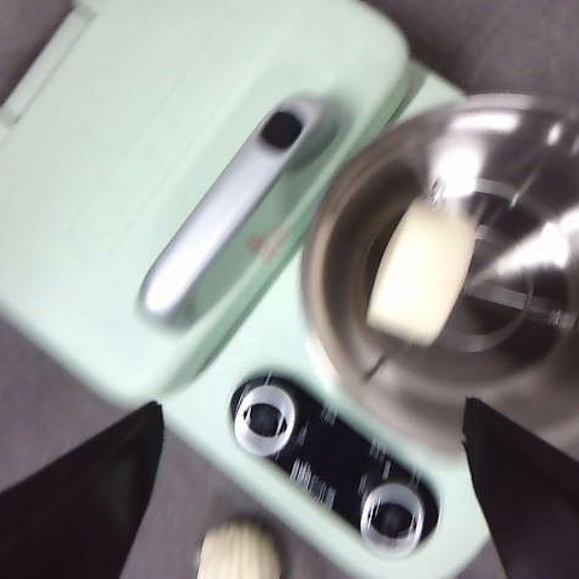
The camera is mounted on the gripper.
<question>Is the gripper more to the left than the steel bowl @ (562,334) is? Answer yes or no.</question>
<answer>yes</answer>
<question>After a 30 cm push forward along its pointing axis, is the end effector still shy of the steel bowl? Answer yes or no.</question>
<answer>no</answer>
